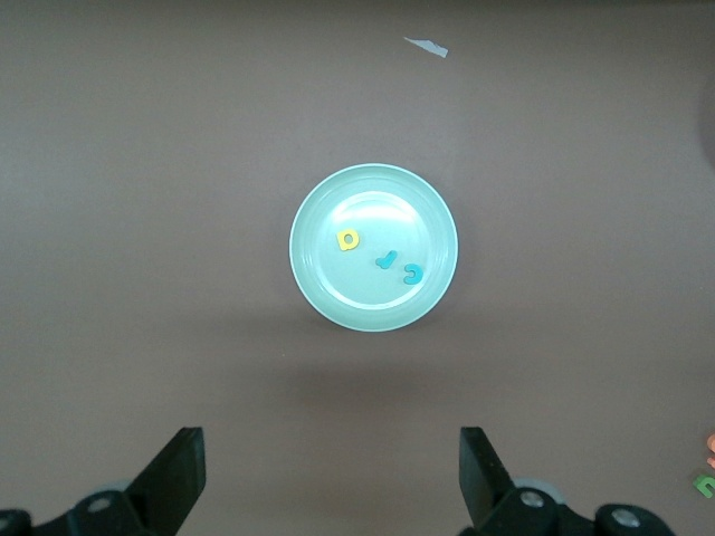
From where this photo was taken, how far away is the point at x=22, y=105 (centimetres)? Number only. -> 52
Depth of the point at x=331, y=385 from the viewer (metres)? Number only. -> 0.55
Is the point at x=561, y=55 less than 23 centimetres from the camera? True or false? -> false
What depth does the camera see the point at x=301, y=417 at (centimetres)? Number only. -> 55
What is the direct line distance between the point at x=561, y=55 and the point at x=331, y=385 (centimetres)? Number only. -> 49
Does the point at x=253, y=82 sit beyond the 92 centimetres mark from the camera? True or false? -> false
